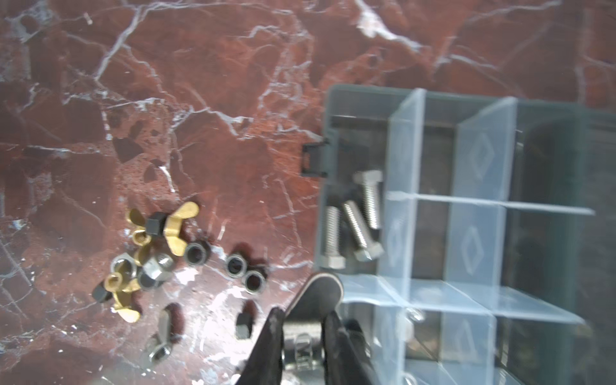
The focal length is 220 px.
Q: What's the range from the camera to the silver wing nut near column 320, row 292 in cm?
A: 9.3
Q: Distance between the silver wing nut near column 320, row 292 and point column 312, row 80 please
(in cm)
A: 18.8
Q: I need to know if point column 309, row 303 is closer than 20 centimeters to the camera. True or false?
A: True
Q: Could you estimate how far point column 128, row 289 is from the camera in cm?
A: 20.0
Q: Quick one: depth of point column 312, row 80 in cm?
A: 21.4
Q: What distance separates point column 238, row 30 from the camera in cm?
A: 21.5
